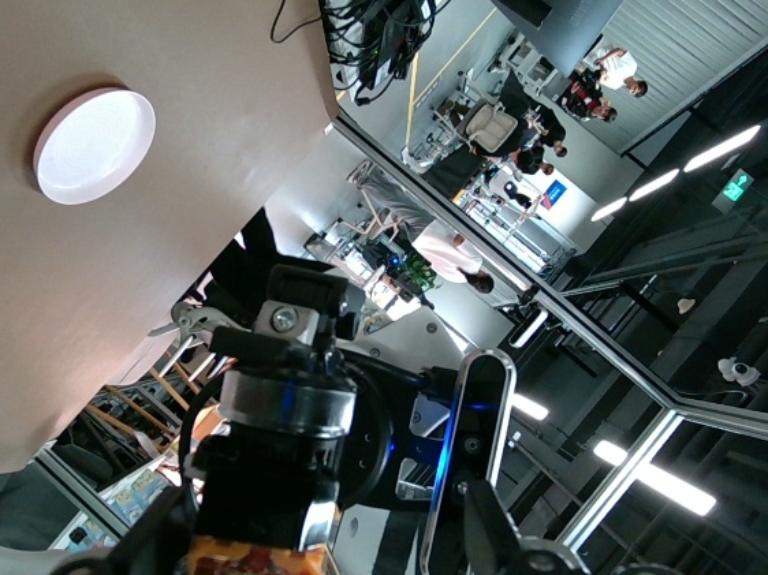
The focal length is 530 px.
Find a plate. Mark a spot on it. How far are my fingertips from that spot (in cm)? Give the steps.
Where the fingertips would meet: at (331, 499), depth ≈ 16.4 cm
Plate: at (94, 142), depth ≈ 71.4 cm
Ahead = object depth - fingertip depth = 71.4 - 16.4 = 55.0 cm
Right of the fingertips ≈ -35.6 cm
Down from the fingertips ≈ -27.5 cm
Total distance = sqrt(ahead^2 + right^2 + down^2) = sqrt(55.0^2 + (-35.6)^2 + (-27.5)^2) = 71.1 cm
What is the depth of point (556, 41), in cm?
101.0
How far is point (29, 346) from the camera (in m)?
0.965
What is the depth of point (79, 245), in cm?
87.5
